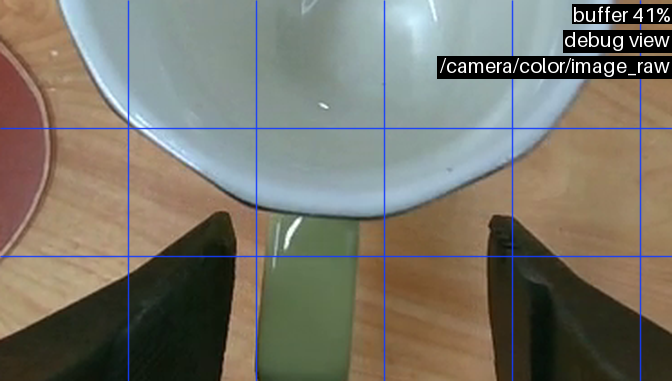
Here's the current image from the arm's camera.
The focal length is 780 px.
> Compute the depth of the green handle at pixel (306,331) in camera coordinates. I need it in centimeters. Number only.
12.7
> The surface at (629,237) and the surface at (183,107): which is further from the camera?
surface at (629,237)
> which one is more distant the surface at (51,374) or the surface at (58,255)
surface at (58,255)
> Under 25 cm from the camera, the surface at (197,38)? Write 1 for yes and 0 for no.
1
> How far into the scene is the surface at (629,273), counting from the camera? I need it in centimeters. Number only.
22.4
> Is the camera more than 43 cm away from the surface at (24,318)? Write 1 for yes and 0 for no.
0
